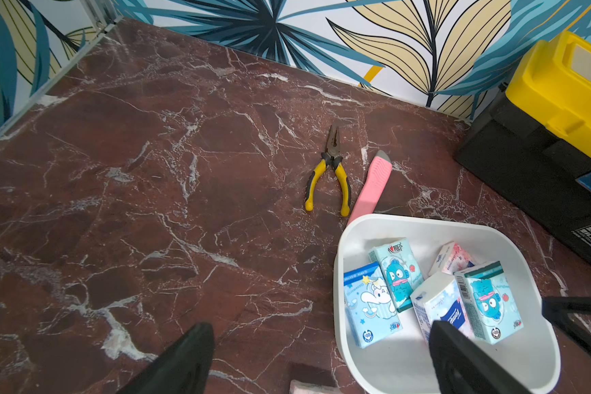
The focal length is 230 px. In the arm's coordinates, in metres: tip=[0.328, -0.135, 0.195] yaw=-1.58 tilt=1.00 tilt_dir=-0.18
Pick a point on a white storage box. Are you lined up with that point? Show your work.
White storage box: pixel (391, 367)
Spot straight below the gripper: (277, 334)
Offset right in the picture: about 0.125 m
Offset up in the picture: about -0.030 m
Picture right, in the arm's axes = (cos(yaw), sin(yaw)) = (cos(-1.58), sin(-1.58)) = (-0.009, -1.000)
Picture up, in the arm's axes = (-sin(yaw), cos(yaw)) = (1.000, -0.009)
Move = offset right * picture right + offset up * picture up = 0.125 * (-0.009, -1.000) + (-0.030) * (1.000, -0.009) = (-0.031, -0.125) m
Goal = tip + move = (0.328, -0.135) + (-0.031, -0.125) = (0.297, -0.260) m
Length of the move = sqrt((-0.031)^2 + (-0.125)^2) = 0.129 m
Lined up (within 0.02 m)? 0.129 >= 0.02, so no
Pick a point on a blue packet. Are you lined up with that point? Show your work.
Blue packet: pixel (393, 255)
Spot straight below the gripper: (277, 334)
Offset right in the picture: about 0.131 m
Offset up in the picture: about 0.081 m
Picture right, in the arm's axes = (cos(yaw), sin(yaw)) = (cos(-1.58), sin(-1.58)) = (-0.009, -1.000)
Picture up, in the arm's axes = (-sin(yaw), cos(yaw)) = (1.000, -0.009)
Move = offset right * picture right + offset up * picture up = 0.131 * (-0.009, -1.000) + 0.081 * (1.000, -0.009) = (0.080, -0.132) m
Goal = tip + move = (0.328, -0.135) + (0.080, -0.132) = (0.408, -0.267) m
Length of the move = sqrt(0.080^2 + (-0.132)^2) = 0.154 m
Lined up (within 0.02 m)? 0.154 >= 0.02, so no
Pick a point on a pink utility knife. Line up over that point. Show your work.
Pink utility knife: pixel (379, 171)
Spot straight below the gripper: (277, 334)
Offset right in the picture: about 0.139 m
Offset up in the picture: about 0.212 m
Picture right, in the arm's axes = (cos(yaw), sin(yaw)) = (cos(-1.58), sin(-1.58)) = (-0.009, -1.000)
Picture up, in the arm's axes = (-sin(yaw), cos(yaw)) = (1.000, -0.009)
Move = offset right * picture right + offset up * picture up = 0.139 * (-0.009, -1.000) + 0.212 * (1.000, -0.009) = (0.211, -0.141) m
Goal = tip + move = (0.328, -0.135) + (0.211, -0.141) = (0.539, -0.276) m
Length of the move = sqrt(0.211^2 + (-0.141)^2) = 0.254 m
Lined up before moving (within 0.02 m)? 0.254 >= 0.02, so no
